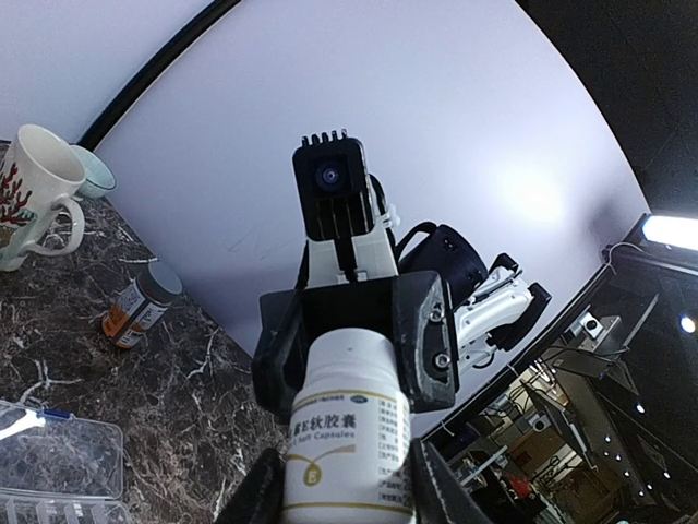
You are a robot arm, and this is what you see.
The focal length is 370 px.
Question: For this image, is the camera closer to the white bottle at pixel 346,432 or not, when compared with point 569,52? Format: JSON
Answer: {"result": true}

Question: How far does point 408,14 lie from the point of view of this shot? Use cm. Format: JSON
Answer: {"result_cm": 65.3}

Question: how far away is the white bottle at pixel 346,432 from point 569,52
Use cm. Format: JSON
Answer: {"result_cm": 339.7}

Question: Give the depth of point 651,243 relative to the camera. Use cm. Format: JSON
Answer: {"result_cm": 58.2}

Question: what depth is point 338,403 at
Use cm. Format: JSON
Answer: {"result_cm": 8.8}

